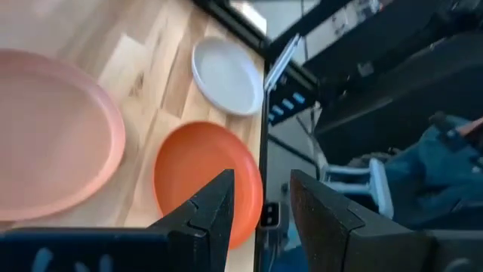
Q: To center the gripper on the pale pink plate located at (x=63, y=134), go left or right? Use a full sentence.
A: With respect to the fingers, the pale pink plate located at (x=63, y=134) is located on the left.
Q: What is the projected distance from the fingertips to the orange-red plate located at (x=201, y=150) along the approach direction? A rough figure will do. Use a full sentence.
A: Depth-wise, along the approach, the orange-red plate located at (x=201, y=150) lies in front of the fingers by 11 in.
Q: Where does the orange-red plate located at (x=201, y=150) sit, left or right, with respect to the gripper? Use a full sentence.
A: For alignment with the orange-red plate located at (x=201, y=150), the direction of travel is left.
